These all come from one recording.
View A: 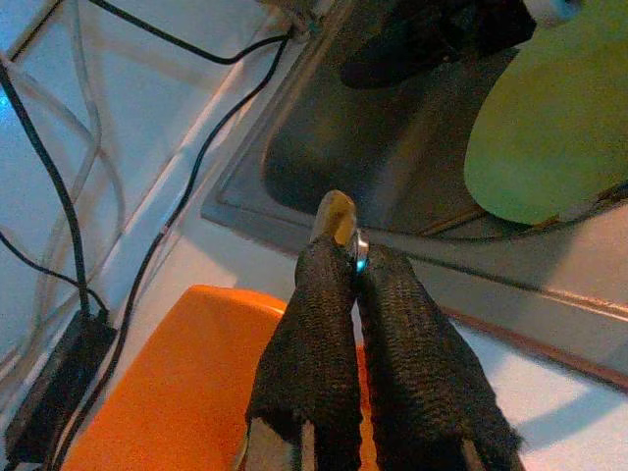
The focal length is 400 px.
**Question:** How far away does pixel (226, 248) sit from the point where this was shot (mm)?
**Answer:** About 348 mm

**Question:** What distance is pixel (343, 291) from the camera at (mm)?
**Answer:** About 76 mm

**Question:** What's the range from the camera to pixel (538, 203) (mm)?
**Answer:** About 334 mm

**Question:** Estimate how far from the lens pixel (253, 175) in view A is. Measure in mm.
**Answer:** About 382 mm

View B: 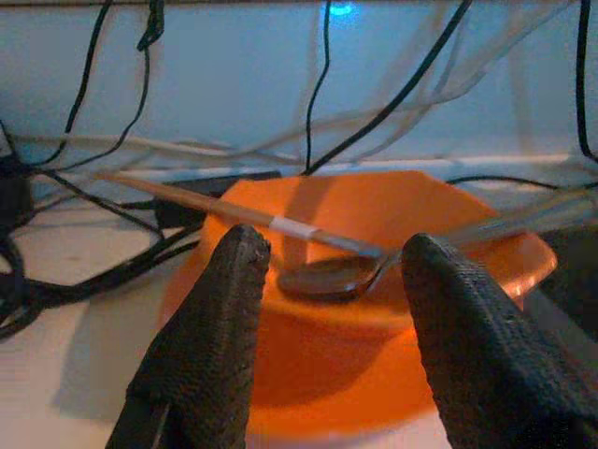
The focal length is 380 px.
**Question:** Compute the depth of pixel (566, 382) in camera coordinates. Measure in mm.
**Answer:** About 57 mm

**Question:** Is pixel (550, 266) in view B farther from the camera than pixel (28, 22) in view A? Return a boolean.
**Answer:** False

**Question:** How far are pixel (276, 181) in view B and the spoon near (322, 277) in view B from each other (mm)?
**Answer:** About 98 mm

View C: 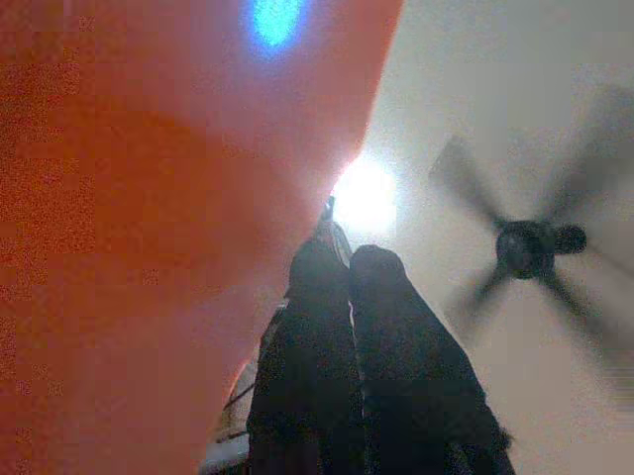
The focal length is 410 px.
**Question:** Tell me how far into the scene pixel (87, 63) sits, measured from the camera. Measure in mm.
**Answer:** About 76 mm

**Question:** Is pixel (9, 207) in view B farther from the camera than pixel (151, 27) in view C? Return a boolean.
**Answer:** True

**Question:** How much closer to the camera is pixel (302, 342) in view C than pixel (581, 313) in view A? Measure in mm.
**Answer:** 75 mm

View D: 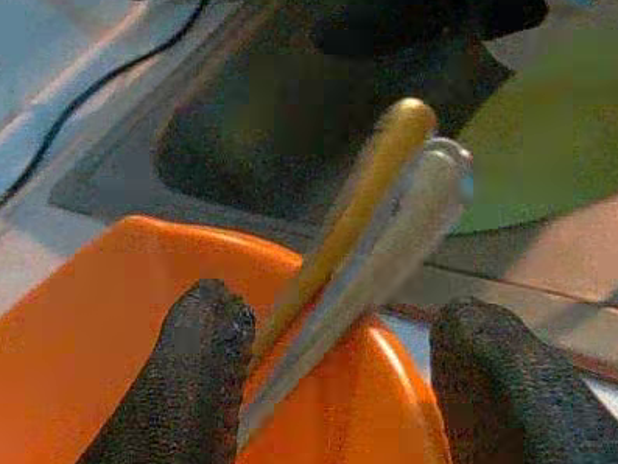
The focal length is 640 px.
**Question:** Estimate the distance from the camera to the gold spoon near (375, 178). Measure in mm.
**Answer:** About 136 mm

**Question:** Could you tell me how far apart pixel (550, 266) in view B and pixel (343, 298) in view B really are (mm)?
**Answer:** About 112 mm

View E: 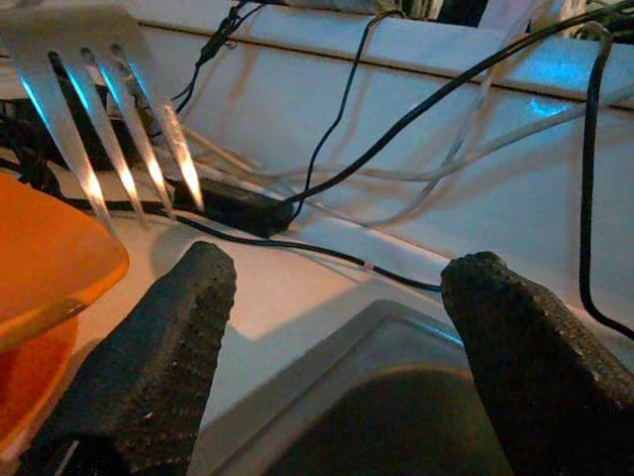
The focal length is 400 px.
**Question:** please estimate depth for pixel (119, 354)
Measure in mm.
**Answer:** About 61 mm

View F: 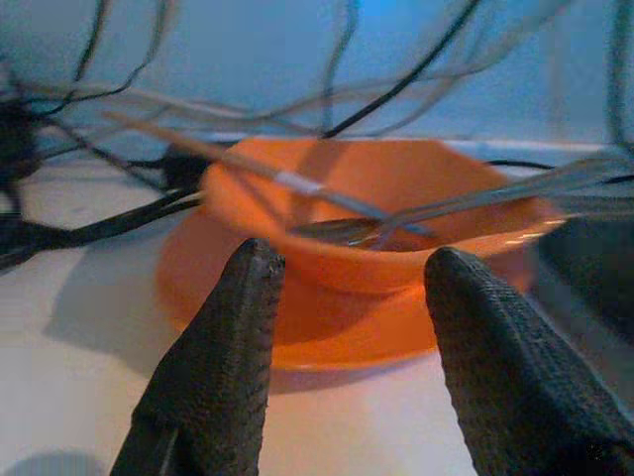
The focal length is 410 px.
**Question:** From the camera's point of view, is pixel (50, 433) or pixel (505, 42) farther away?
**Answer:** Pixel (505, 42)

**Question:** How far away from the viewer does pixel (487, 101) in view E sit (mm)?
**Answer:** About 336 mm

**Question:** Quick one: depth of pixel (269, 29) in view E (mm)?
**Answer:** About 433 mm

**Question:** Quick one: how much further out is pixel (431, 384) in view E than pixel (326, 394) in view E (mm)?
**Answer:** About 47 mm

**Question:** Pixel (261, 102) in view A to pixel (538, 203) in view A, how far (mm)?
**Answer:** About 310 mm

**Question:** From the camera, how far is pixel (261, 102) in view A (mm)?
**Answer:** About 463 mm

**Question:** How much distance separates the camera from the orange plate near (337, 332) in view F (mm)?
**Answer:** About 202 mm

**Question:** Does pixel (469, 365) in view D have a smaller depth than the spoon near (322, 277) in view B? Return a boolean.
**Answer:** True

